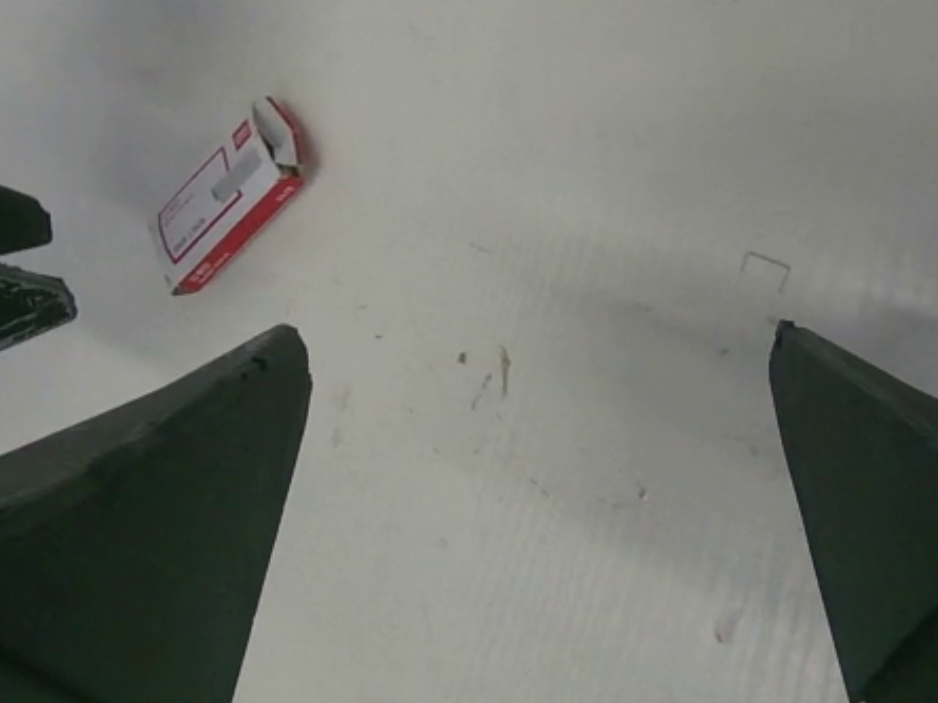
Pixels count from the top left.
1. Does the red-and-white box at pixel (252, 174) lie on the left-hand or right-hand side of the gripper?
left
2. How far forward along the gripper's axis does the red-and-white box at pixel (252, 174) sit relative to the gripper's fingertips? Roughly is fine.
about 13 centimeters
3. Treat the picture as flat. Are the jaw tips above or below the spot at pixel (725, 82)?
below
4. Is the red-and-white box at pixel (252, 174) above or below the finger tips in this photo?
above
